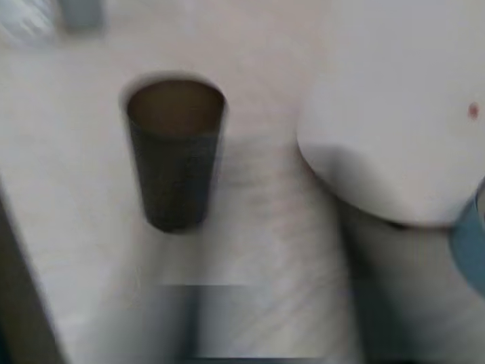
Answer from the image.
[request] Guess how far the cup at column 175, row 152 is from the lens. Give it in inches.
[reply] 12.1 inches
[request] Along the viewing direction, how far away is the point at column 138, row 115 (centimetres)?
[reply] 33.6 centimetres
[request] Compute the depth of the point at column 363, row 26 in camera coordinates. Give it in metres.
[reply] 0.320 metres
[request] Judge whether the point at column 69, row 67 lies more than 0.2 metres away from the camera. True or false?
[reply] true
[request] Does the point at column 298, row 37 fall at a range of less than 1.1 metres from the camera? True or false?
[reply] true
